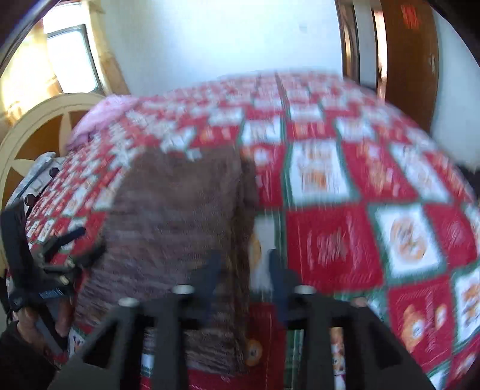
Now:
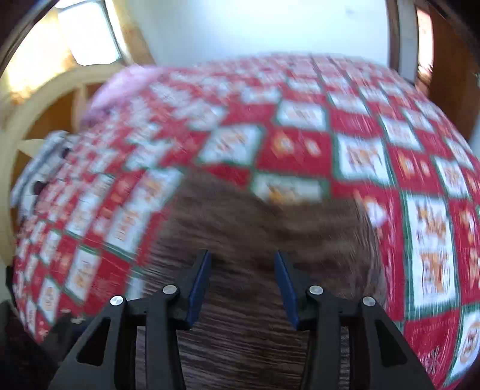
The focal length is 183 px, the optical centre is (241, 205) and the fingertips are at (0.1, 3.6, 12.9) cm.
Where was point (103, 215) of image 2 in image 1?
[93, 195]
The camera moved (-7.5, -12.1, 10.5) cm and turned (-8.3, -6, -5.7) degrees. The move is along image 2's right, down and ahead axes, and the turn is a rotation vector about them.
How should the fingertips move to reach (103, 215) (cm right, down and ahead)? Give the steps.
Same point in image 1: (93, 195)
Lens distortion: too large to triangulate
Estimated depth ~ 24.8 cm
Right of the camera ~ -23.5 cm
Down from the camera ~ 1.8 cm
Offset = (right, down, depth) - fingertips = (-23.5, 1.8, 24.8) - (0.1, 3.6, 12.9) = (-23.6, -1.8, 11.9) cm
Between the fingers? no
